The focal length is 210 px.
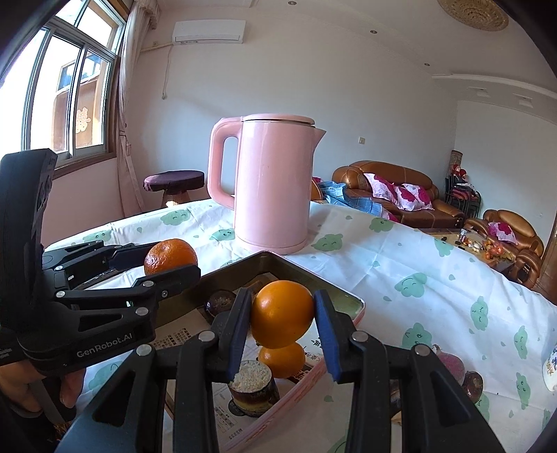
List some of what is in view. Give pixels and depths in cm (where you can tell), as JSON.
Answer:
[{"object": "purple fruit", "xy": [449, 366]}, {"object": "dark round fruit", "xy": [220, 302], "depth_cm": 20.8}, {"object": "smooth orange", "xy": [282, 314], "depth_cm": 10.4}, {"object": "small jar", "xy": [252, 387], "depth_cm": 12.1}]

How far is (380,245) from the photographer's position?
1.186 ft

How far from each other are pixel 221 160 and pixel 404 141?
3425 millimetres

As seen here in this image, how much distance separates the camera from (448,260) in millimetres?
294

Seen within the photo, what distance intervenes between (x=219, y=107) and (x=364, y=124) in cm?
188.8

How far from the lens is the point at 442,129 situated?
9.105ft

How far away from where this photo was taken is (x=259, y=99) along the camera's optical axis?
2029mm

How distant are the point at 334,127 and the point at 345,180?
721 millimetres

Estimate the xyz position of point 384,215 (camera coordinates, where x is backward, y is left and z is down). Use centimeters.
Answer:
(-145.7, -77.4, -18.0)

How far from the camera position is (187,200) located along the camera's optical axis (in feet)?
6.263

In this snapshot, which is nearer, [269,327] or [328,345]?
[328,345]

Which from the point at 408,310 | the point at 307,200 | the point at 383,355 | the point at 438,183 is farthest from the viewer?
the point at 438,183

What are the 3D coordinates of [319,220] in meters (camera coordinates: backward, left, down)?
(-0.444, -0.081, -0.041)

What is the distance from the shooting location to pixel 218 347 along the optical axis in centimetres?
7.3

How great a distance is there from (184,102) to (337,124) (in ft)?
6.142

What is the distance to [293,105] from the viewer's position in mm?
2155

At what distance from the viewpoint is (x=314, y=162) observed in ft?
8.340
